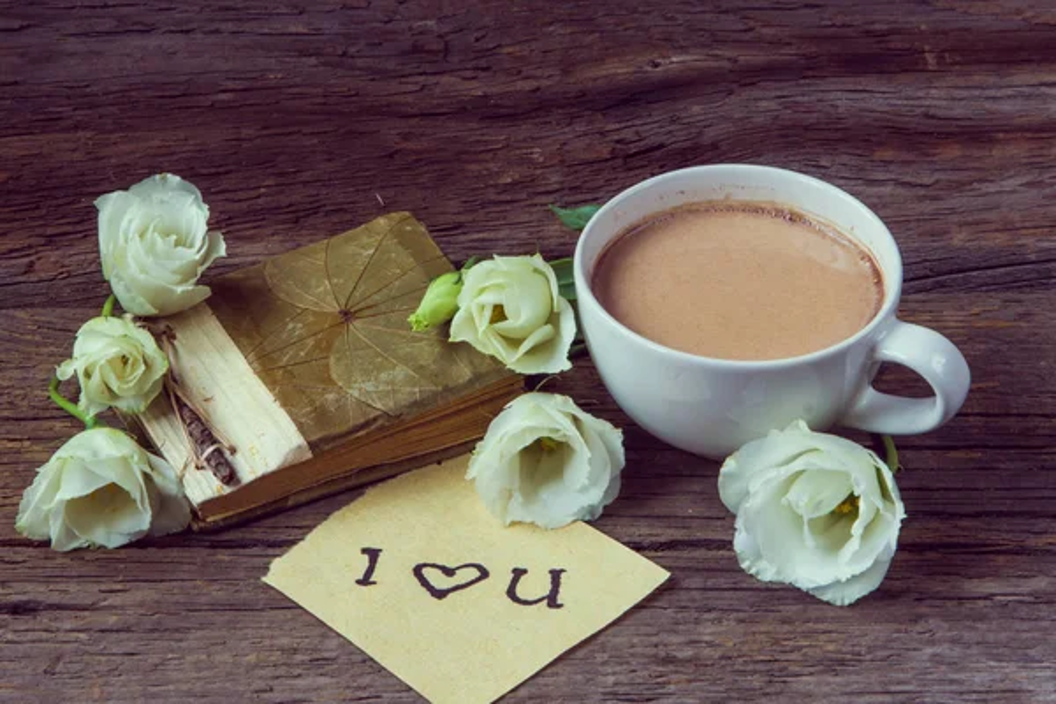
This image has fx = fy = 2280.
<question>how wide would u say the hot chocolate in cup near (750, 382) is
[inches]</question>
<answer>3.8</answer>
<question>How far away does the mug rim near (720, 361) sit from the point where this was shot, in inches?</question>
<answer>28.7</answer>
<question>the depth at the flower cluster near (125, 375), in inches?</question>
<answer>30.5</answer>
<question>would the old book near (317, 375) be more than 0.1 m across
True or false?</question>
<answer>False.</answer>
